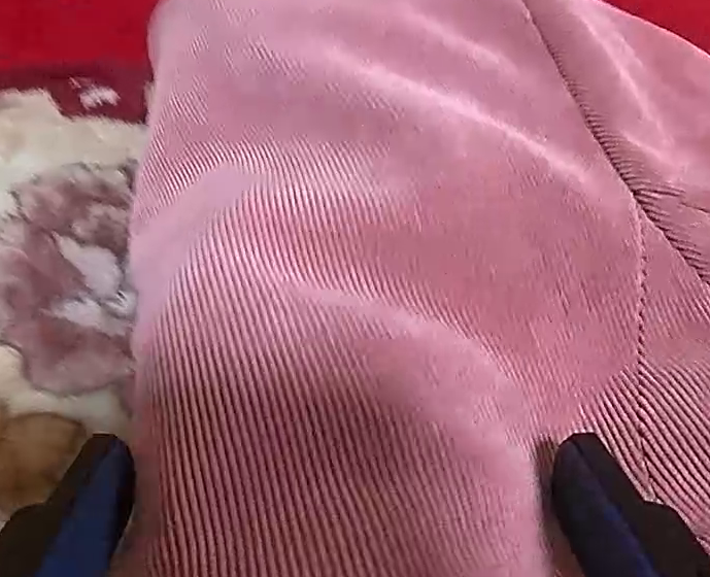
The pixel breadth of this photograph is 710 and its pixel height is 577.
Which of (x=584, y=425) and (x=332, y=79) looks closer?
(x=584, y=425)

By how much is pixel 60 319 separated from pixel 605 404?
0.18 metres

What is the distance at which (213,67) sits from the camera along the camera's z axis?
192 mm

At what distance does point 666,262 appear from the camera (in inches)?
5.75

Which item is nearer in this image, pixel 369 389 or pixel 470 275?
pixel 369 389

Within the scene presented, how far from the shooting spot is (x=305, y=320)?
0.12m

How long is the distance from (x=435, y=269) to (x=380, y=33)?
9.0 centimetres

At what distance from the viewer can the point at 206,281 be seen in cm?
13.3

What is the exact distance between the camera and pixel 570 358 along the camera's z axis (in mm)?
133

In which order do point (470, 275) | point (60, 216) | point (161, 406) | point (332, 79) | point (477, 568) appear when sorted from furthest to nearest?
point (60, 216)
point (332, 79)
point (470, 275)
point (161, 406)
point (477, 568)

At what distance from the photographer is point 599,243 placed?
149mm

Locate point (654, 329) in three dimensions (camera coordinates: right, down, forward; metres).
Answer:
(0.071, 0.010, 0.137)

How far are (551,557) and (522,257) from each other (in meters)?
0.07

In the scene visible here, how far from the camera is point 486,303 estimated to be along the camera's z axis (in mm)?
137

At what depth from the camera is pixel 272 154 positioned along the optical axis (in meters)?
0.16

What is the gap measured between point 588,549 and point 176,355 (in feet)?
0.28

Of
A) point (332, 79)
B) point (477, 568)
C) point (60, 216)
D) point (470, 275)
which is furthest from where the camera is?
point (60, 216)

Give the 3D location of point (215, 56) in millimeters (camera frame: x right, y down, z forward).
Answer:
(-45, -76, 194)

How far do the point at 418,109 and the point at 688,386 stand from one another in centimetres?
9.7

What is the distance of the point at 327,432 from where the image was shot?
113 mm

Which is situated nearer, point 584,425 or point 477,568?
point 477,568

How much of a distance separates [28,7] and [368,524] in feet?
1.33

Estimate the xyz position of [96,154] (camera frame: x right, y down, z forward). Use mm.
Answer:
(-119, -62, 270)
